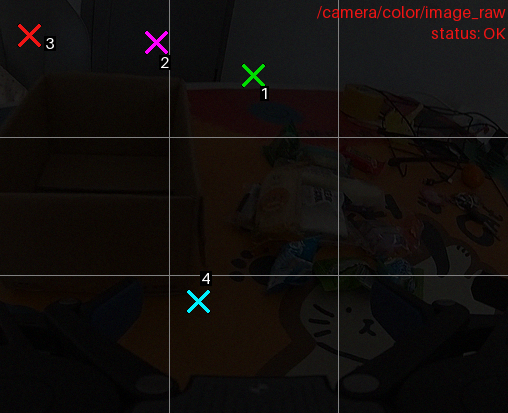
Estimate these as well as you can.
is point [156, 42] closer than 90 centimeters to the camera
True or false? false
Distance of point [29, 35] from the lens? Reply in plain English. Close to 72.3 centimeters.
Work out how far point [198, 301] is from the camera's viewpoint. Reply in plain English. The camera is 26.4 centimeters from point [198, 301].
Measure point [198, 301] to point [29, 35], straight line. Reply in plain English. Roughly 89.7 centimeters.
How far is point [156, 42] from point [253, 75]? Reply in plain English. I get 61.1 centimeters.
